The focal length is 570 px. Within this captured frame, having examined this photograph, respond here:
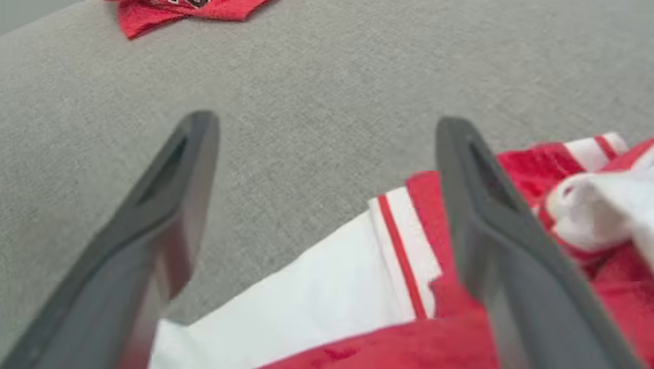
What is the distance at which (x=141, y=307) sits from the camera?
0.07m

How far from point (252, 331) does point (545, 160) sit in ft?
0.41

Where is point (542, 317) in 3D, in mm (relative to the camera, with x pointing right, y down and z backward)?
(26, 16, -70)

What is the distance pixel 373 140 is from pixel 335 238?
0.193ft

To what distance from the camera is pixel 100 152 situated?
29.2cm

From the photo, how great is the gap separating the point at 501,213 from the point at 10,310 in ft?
0.72

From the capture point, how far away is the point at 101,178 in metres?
0.28

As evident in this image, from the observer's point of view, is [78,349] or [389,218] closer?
[78,349]

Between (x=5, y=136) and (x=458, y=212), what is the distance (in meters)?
0.31

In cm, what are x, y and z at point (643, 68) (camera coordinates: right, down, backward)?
(16.0, -5.8, -27.6)

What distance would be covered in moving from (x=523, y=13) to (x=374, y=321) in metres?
0.23

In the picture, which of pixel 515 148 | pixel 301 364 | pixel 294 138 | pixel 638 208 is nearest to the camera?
pixel 638 208

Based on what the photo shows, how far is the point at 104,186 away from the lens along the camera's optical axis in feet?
0.90

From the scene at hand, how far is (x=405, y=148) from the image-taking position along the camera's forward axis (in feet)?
0.83

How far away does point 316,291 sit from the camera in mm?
207

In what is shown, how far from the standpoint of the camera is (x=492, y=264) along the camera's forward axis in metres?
0.08

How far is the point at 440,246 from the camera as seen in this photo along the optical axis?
0.666 feet

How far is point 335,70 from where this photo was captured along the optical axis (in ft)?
1.00

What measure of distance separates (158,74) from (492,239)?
0.29 m

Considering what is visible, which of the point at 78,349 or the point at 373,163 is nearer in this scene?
the point at 78,349

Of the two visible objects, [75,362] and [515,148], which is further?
[515,148]

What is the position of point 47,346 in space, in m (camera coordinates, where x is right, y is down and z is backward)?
(-0.031, 0.017, -0.064)

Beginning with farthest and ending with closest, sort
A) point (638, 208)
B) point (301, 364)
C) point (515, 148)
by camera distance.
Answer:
point (515, 148)
point (301, 364)
point (638, 208)
